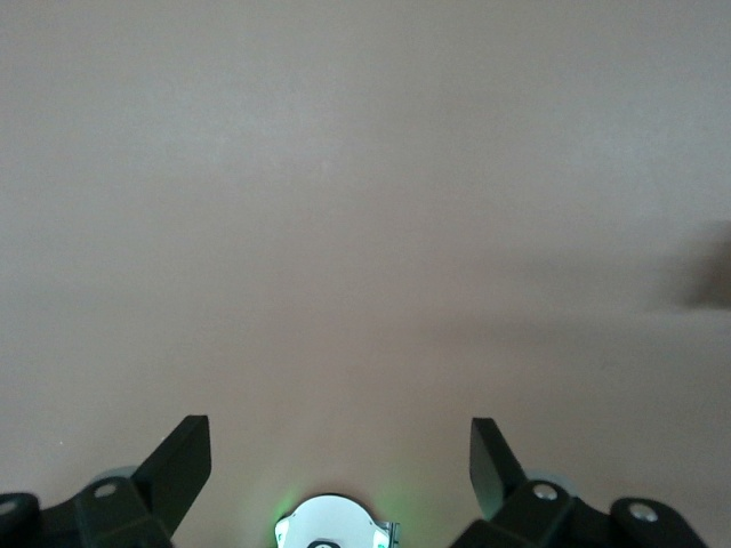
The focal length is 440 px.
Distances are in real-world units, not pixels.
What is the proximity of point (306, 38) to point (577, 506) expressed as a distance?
1.910ft

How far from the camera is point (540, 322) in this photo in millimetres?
603

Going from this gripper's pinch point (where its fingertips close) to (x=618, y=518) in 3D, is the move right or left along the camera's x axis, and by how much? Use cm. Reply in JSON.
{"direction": "right", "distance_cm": 6.6}

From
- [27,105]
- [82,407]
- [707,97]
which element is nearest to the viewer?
[707,97]

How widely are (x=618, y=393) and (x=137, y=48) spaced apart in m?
0.80

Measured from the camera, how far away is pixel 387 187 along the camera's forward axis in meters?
0.58

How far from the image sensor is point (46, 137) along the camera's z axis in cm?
60.4

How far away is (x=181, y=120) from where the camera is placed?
22.98 inches

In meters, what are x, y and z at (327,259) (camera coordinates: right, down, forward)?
(-0.057, -0.026, 0.608)

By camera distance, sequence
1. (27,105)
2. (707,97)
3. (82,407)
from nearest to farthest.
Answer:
1. (707,97)
2. (27,105)
3. (82,407)

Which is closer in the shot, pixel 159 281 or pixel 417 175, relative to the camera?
pixel 417 175

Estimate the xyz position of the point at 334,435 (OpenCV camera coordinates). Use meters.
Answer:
(-0.052, 0.237, 0.667)

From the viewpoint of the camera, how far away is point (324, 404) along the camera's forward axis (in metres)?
0.66

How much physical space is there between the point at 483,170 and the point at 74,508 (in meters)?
0.55

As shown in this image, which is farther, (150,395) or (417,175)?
(150,395)

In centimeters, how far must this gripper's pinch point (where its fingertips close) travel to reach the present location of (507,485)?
6.8

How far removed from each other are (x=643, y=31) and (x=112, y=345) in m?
0.83

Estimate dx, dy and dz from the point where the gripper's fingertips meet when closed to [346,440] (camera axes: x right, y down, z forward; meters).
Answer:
(-0.023, 0.181, 0.502)

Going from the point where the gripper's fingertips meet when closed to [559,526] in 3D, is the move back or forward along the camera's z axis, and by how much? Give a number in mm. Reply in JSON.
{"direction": "back", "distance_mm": 70}

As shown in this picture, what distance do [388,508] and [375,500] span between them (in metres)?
0.03

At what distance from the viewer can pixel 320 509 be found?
0.67m

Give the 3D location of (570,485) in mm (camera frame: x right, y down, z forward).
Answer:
(297, 305, 647)

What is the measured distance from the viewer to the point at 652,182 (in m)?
0.55

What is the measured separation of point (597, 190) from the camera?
1.835 feet

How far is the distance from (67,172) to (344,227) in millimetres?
396

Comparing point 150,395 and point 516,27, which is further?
point 150,395

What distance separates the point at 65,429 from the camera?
706 millimetres
